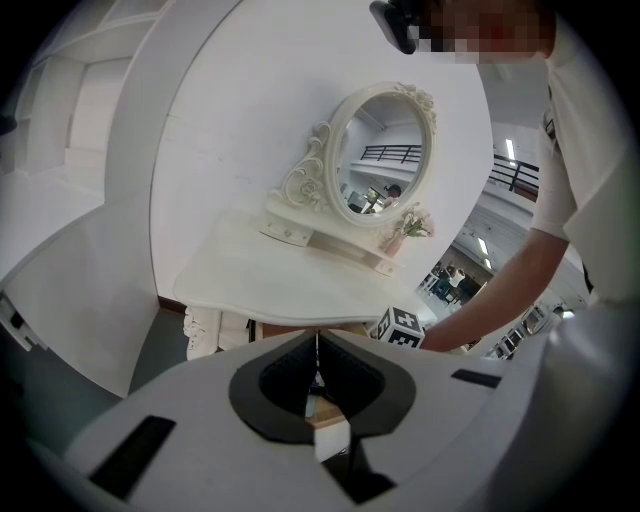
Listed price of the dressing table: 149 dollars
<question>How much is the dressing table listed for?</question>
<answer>The dressing table is listed for 149 dollars.</answer>
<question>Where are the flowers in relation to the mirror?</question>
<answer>The flowers are in a vase next to the mirror, near its lower right side.</answer>
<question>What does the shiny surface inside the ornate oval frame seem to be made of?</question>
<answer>Mirrored glass</answer>
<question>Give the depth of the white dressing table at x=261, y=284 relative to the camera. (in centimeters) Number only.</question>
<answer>30.2</answer>
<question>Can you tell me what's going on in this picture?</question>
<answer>A wide-angle view from above a gripper shows a white vanity with an ornate oval mirror against a white wall, with a person reaching in from the right.</answer>
